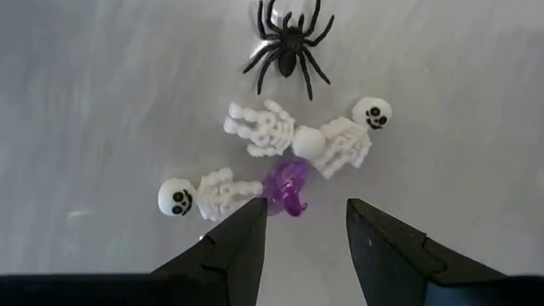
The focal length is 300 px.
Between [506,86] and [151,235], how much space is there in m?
0.163

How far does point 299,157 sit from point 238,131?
0.087 ft

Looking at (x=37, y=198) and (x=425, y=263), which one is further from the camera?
(x=37, y=198)

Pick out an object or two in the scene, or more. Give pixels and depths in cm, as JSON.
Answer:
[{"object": "black spider", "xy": [287, 44], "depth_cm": 10.3}, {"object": "white skeleton", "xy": [209, 195], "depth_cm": 10.7}]

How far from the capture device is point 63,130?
9.6 cm

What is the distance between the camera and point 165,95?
0.100m

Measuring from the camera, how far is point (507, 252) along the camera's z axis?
16.7 cm

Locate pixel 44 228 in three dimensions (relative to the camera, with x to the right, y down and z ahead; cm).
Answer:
(-7.8, 2.6, 10.4)

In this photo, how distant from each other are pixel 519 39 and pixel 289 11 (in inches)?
4.07

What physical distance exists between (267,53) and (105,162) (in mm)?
65

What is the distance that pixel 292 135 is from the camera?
10.8 centimetres

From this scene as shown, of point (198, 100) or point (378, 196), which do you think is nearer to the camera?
point (198, 100)

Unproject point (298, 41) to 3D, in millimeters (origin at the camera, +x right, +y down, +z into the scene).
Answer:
(9, -38, 103)

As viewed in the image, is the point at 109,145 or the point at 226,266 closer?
the point at 226,266

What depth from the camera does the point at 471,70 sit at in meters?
0.125

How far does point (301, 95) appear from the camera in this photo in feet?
0.363

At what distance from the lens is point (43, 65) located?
90 millimetres

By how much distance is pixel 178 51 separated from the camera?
3.82 inches
